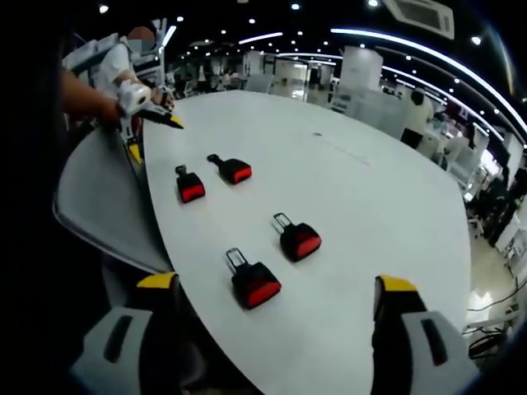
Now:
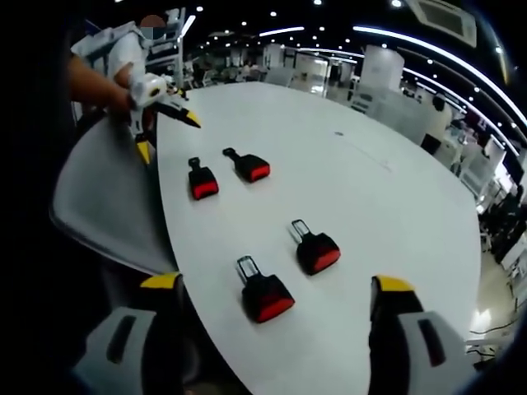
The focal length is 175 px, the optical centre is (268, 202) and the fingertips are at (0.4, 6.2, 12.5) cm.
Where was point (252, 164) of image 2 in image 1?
[235, 167]
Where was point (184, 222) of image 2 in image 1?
[175, 223]
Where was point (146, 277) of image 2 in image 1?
[142, 276]
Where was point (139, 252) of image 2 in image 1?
[136, 250]
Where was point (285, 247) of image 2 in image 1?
[268, 238]
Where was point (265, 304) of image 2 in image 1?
[253, 289]
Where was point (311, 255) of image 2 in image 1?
[294, 243]
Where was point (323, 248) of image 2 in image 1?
[304, 236]
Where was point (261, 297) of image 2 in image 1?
[249, 284]
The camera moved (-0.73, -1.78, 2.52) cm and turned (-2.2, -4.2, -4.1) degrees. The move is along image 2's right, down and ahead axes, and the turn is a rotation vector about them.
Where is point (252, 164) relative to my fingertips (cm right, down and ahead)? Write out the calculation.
Match in image 1: (235, 167)
Lens distortion: small
Without the rotation = (235, 167) rotated by (2.2, 4.2, 4.1) degrees = (251, 159)
Parallax in y = 159 − 164 = -5 px, too small to triangulate
Depth by eye ≈ 34.3 cm
Right of the camera ≈ -3.3 cm
Down from the camera ≈ -7.6 cm
From the fingertips = (right, down, depth) − fingertips = (-3.3, -7.6, 34.3) − (0.4, 6.2, 12.5) = (-3.7, -13.8, 21.8) cm
Between the fingers? no
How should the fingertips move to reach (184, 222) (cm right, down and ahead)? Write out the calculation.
Match in image 1: (175, 223)
Lens distortion: significant, but it mostly cancels in the depth
Without the rotation = (175, 223) rotated by (2.2, 4.2, 4.1) degrees = (190, 210)
Parallax in y = 210 − 222 = -12 px
Pixels from centre = 210 − 202 = 8 px
Depth = (focal length × move down − pixels from centre × move ahead) / parallax = (175 × (-1.78) − 8 × 2.52) / (-12) = (-311.5 − 20.16) / (-12) = -331.66 / (-12) = 27.6 cm
Right of the camera ≈ -14.6 cm
Down from the camera ≈ 3.6 cm
From the fingertips = (right, down, depth) − fingertips = (-14.6, 3.6, 27.6) − (0.4, 6.2, 12.5) = (-15.0, -2.6, 15.1) cm
Between the fingers? no
